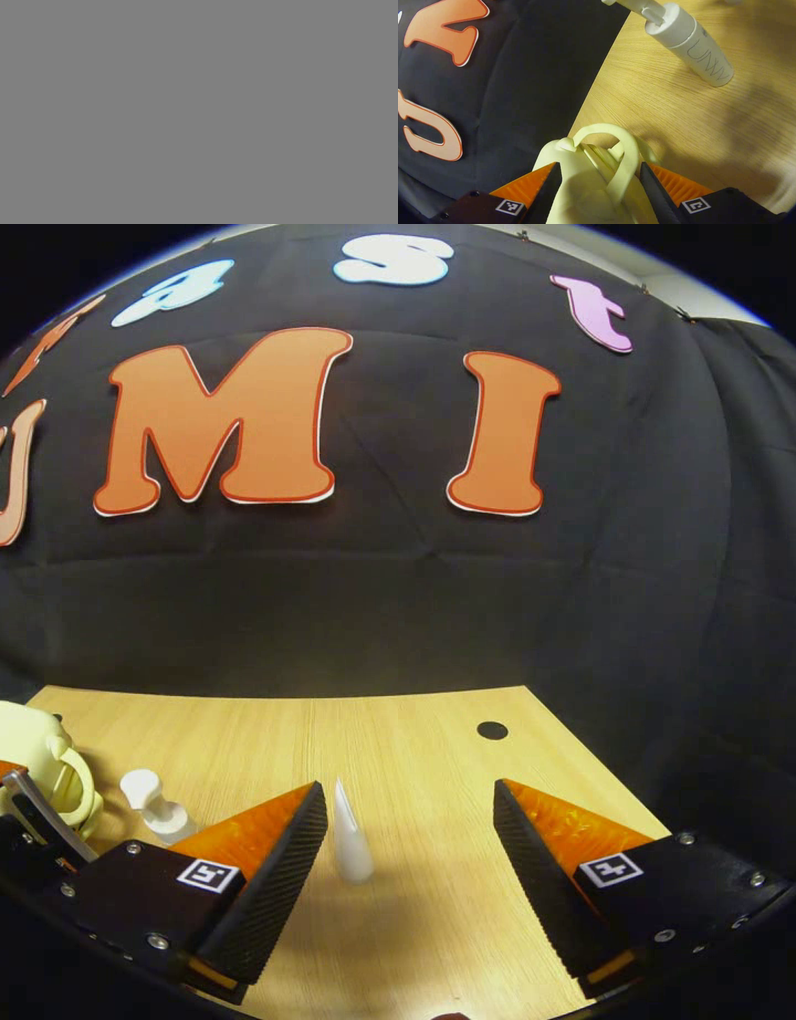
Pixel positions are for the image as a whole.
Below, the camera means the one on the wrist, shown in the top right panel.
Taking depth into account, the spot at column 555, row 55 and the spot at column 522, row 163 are 515 millimeters apart.
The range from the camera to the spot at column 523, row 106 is 515 millimeters.
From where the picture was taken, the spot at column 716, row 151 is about 163 millimeters away.
